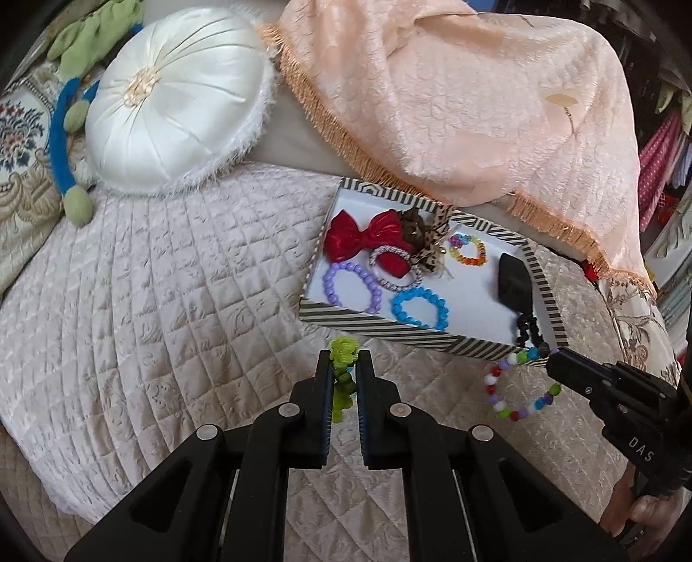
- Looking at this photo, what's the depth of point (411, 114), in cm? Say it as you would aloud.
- thirty-seven centimetres
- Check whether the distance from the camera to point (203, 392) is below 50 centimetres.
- yes
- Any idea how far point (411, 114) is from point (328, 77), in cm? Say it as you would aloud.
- fifteen centimetres
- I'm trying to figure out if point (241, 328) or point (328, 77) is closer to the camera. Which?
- point (241, 328)
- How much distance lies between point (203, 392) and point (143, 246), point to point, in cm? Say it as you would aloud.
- twenty-one centimetres
